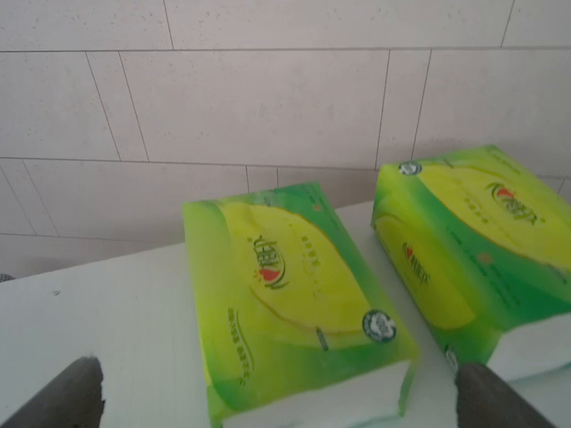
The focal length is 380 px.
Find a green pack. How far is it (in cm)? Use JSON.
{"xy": [297, 312], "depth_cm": 18.7}
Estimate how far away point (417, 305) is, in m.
0.265
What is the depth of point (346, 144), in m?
0.418
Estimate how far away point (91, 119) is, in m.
0.439
